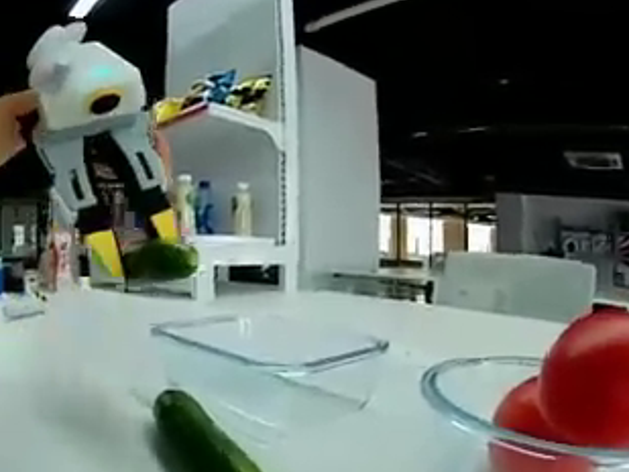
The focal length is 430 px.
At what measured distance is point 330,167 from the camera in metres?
3.313

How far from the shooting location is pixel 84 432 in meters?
0.254

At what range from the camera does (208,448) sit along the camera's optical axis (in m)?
0.204

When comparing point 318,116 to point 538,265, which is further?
point 318,116

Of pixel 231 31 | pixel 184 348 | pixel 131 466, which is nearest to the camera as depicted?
pixel 131 466

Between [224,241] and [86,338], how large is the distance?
2.027ft

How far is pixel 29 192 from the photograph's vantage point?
17.170 ft

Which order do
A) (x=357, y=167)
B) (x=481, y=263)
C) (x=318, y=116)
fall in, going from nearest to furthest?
(x=481, y=263)
(x=318, y=116)
(x=357, y=167)

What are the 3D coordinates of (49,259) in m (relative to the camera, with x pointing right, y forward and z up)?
(-0.878, 1.244, -0.049)

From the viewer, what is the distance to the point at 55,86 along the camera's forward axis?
0.252m

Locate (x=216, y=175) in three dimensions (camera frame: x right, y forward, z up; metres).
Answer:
(-0.335, 1.481, 0.217)

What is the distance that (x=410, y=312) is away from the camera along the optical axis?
0.992 m

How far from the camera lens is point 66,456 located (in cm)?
21.4

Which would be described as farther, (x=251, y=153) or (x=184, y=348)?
(x=251, y=153)

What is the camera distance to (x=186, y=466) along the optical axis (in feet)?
0.682

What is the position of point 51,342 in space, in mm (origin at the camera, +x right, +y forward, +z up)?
(-380, 525, -146)

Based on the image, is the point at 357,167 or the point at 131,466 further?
the point at 357,167

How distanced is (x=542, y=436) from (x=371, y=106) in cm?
388.2

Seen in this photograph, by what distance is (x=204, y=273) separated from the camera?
3.579 ft

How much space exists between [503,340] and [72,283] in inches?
49.96

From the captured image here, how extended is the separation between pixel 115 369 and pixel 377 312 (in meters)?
0.640

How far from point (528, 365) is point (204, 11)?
180.6 centimetres

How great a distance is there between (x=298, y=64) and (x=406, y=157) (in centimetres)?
322.6
